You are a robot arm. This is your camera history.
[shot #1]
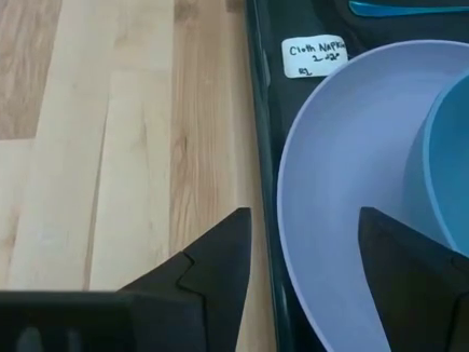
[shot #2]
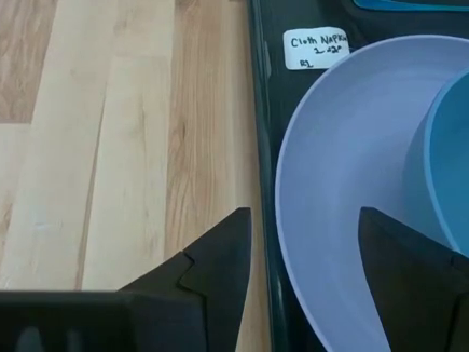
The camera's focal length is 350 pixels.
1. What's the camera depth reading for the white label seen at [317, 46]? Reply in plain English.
I'd estimate 26.8 cm.
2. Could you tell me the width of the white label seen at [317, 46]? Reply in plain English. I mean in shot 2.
Around 5.0 cm, I'd say.
